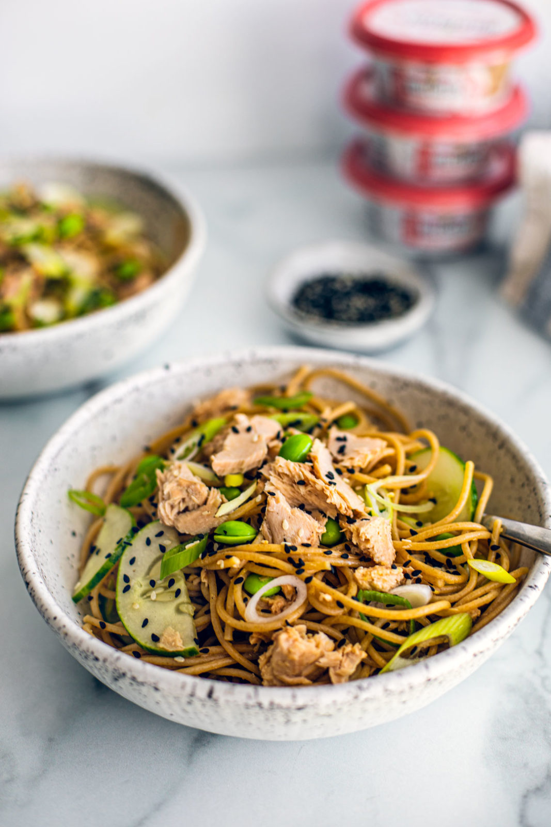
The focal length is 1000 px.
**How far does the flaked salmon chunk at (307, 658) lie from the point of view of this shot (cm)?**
I'd say 30.9 cm.

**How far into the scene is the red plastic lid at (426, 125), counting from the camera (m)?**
Maybe 0.509 m.

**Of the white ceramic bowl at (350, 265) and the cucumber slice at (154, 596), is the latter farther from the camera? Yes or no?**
no

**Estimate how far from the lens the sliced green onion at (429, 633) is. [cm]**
The depth is 31.9 cm.

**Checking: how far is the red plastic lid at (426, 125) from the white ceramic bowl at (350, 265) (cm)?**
Estimated: 8.4 cm.

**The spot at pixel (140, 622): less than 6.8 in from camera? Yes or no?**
no

